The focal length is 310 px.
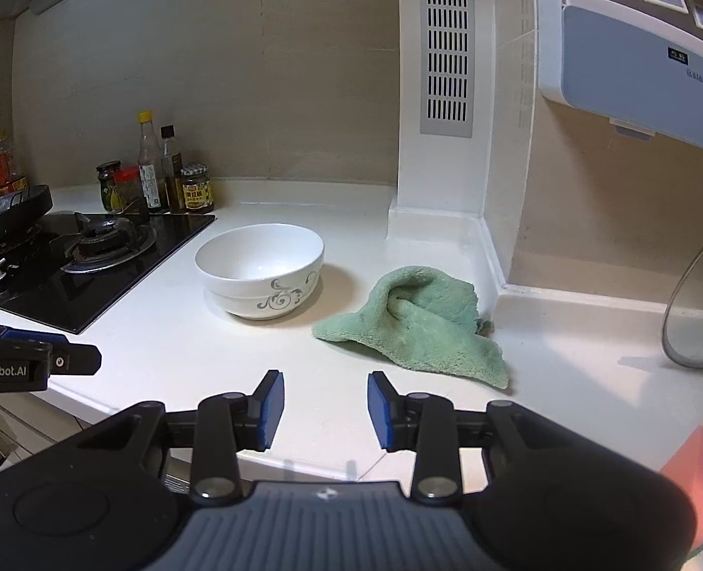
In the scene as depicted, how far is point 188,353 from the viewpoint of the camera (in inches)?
11.48

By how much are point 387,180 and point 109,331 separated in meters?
0.58

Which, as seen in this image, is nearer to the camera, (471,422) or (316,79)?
(471,422)

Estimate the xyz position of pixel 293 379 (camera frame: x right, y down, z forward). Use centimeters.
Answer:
(-4.9, 8.1, 26.6)

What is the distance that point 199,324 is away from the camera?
0.34 metres

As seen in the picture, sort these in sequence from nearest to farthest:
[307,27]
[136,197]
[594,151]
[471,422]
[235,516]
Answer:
[235,516]
[471,422]
[594,151]
[307,27]
[136,197]

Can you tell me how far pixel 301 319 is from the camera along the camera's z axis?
0.35 m

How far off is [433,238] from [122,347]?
50.1 cm

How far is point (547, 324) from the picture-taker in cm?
31.5

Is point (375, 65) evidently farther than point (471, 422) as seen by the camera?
Yes

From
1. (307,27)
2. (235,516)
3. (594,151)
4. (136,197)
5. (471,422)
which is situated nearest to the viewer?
(235,516)

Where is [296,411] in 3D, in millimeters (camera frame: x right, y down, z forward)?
(-42, 98, 234)

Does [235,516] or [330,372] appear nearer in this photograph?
[235,516]

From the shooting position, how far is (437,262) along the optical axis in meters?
0.47

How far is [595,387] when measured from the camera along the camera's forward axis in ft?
0.77

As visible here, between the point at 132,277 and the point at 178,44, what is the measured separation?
1.742ft

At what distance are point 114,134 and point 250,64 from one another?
433mm

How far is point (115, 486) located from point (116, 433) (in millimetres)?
27

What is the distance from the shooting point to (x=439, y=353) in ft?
0.88

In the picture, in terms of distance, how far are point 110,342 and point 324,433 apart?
0.890ft

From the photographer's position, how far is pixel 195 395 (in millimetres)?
243

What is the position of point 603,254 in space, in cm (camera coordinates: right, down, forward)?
(29.9, -3.6, 29.6)

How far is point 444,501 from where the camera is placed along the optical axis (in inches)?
2.04
